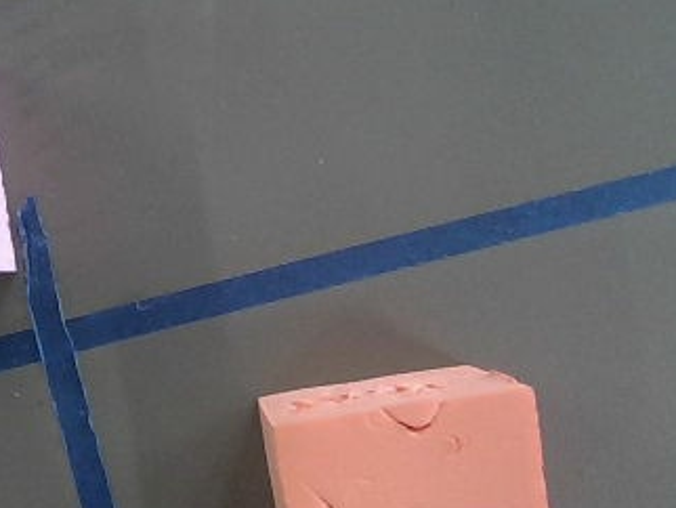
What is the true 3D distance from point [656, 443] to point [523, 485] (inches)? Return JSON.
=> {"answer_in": 3.4}
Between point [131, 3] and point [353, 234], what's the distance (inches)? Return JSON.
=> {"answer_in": 3.6}
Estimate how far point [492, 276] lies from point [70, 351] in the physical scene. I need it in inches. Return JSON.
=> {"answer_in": 4.9}
